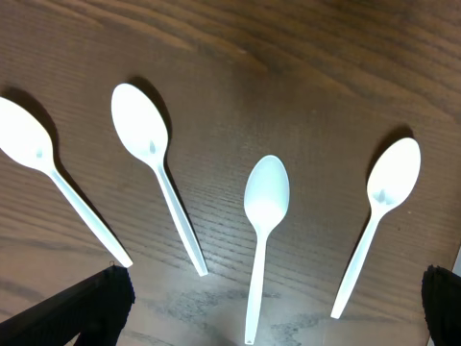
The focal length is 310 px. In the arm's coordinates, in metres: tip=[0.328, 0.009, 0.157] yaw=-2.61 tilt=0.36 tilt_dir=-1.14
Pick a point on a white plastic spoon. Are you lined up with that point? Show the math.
White plastic spoon: at (267, 188)
Where the gripper would land: (263, 194)
Offset right in the image ≈ 0.003 m
Offset up in the image ≈ 0.004 m
Image right, in the arm's axes = (cos(yaw), sin(yaw)) = (cos(-2.61), sin(-2.61)) = (-0.862, -0.507)
Image up, in the arm's axes = (-sin(yaw), cos(yaw)) = (0.507, -0.862)
Move = offset right × image right + offset up × image up = 0.003 × (-0.862, -0.507) + 0.004 × (0.507, -0.862) = (-0.001, -0.005) m
Target = tip + move = (0.328, 0.009) + (-0.001, -0.005) = (0.327, 0.004) m
Distance to move = √((-0.001)² + (-0.005)²) = 0.005 m
Lined up (within 0.02 m)? 0.005 < 0.02, so yes
